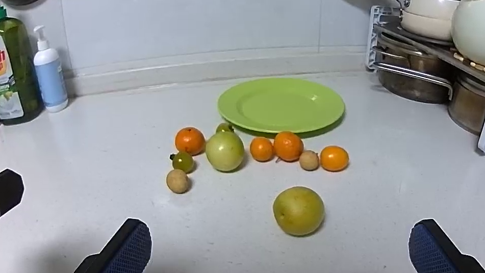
[request] What would you say the width of the green apple located at column 224, row 151 is?
[reply] roughly 2.0 inches
[request] Which of the empty green plate located at column 281, row 105 and the pot rack located at column 472, row 70 is the camera farther from?
[reply] the empty green plate
[request] What's the yellow-green pear located at column 298, row 211's width?
[reply] roughly 2.0 inches
[request] The pot rack located at column 472, row 70 and the yellow-green pear located at column 298, row 211: distance?
[reply] roughly 14.1 inches
[request] distance camera the yellow-green pear located at column 298, row 211
[reply] roughly 11.2 inches
